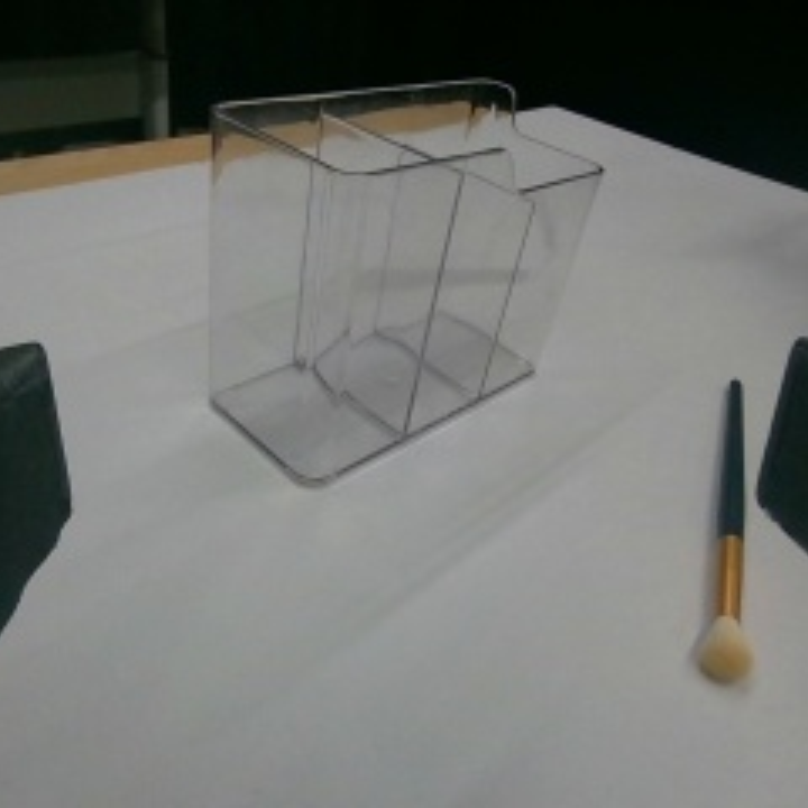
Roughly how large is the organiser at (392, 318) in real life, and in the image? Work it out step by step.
Physical size ≈ 12.5 cm
Opposite edges: (405, 85), (405, 442)
Size in the image = 442 - 85 = 357 px
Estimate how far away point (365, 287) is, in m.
0.198
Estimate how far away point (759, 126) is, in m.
0.831
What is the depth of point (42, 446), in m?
0.075
